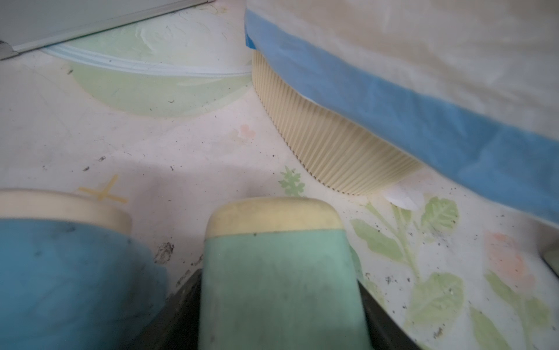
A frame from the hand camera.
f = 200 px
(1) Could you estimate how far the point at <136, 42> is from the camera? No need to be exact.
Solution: 9 in
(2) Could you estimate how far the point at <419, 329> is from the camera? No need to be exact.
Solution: 5 in
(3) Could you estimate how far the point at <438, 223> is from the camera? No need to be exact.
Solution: 7 in
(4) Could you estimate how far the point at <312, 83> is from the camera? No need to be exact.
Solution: 4 in
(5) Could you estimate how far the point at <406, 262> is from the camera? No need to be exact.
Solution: 6 in
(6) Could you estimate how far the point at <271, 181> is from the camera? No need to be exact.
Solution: 7 in
